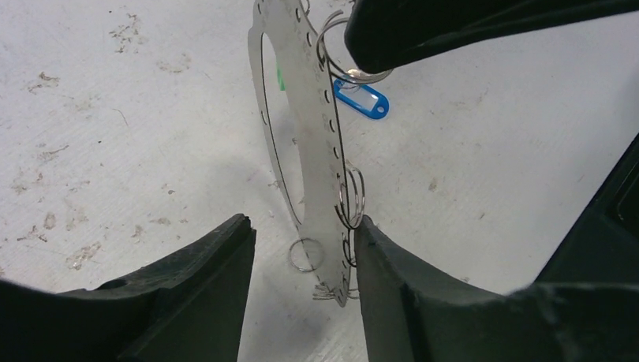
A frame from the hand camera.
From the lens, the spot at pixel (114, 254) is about 21.3 cm away.
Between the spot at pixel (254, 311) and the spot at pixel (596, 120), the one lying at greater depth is the spot at pixel (596, 120).
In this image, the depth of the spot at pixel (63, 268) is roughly 20.7 cm.
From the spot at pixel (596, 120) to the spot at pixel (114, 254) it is 39.6 cm.
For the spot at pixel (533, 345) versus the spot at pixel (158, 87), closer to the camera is the spot at pixel (533, 345).
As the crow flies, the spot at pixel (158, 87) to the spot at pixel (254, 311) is 17.7 cm.
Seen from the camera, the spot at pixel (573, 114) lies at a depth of 29.9 cm.
